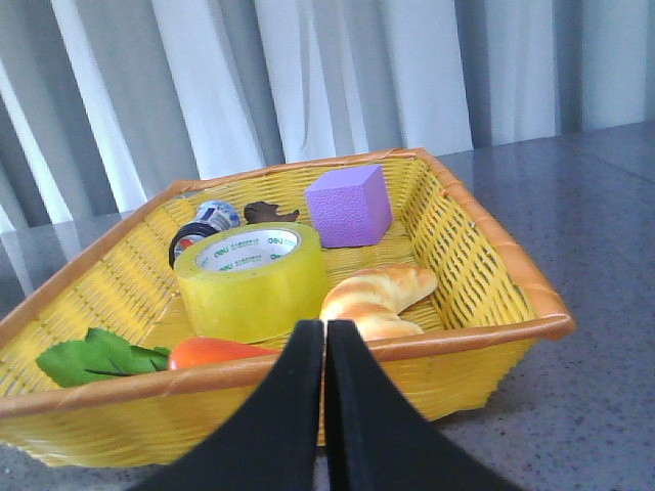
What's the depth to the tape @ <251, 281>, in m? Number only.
0.335
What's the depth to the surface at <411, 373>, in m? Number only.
0.213
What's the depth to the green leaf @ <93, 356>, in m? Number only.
0.266
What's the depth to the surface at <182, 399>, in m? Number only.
0.211
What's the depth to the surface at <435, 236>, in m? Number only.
0.399
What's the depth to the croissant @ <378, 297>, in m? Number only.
0.306
